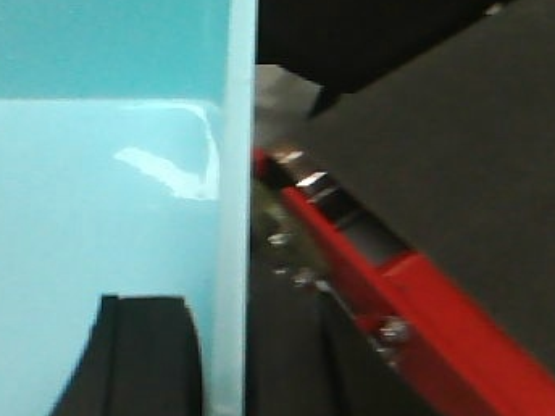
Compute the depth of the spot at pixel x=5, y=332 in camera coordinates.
about 21cm
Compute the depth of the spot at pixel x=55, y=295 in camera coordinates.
about 22cm
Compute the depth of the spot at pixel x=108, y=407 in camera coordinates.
about 9cm
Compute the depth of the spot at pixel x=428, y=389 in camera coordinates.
about 52cm
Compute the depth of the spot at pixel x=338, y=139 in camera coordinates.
about 63cm
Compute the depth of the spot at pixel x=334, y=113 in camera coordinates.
about 65cm
